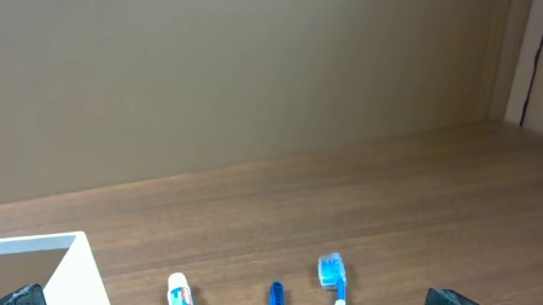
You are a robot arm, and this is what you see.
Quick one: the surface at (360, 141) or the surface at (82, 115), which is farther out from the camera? The surface at (360, 141).
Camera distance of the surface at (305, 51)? 23.3 inches.
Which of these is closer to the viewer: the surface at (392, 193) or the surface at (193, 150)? The surface at (392, 193).
